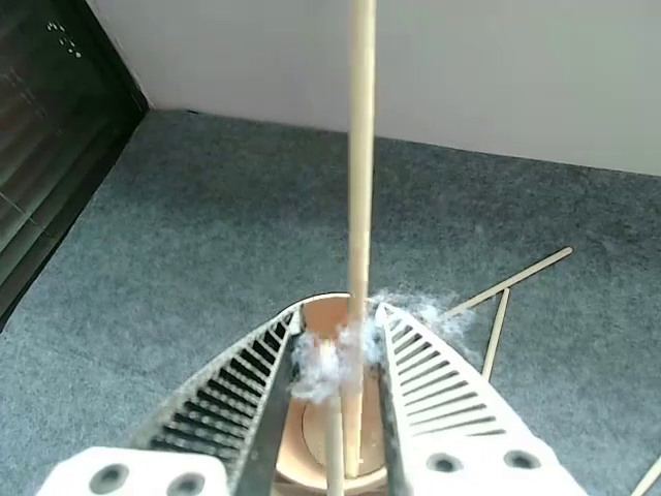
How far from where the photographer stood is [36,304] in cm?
43.1

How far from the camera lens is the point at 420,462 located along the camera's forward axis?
0.249ft

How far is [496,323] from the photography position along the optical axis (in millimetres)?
380

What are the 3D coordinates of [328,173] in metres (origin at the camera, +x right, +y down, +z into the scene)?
(0.007, -0.070, 0.477)

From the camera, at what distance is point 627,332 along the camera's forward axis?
37.0 cm

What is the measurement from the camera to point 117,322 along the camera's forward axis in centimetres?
41.5

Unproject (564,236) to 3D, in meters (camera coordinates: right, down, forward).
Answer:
(0.212, -0.005, 0.413)

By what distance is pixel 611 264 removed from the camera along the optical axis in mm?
399

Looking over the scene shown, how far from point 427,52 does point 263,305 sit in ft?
0.854

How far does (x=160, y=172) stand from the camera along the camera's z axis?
49.4 cm

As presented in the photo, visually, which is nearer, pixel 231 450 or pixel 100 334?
pixel 231 450

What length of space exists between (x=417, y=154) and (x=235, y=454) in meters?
0.422

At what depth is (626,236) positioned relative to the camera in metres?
0.410

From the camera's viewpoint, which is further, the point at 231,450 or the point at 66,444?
the point at 66,444

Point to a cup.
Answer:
[308, 439]

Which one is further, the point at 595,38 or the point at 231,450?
the point at 595,38

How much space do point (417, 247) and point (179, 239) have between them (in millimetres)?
225

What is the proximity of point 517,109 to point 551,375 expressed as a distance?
0.229 metres
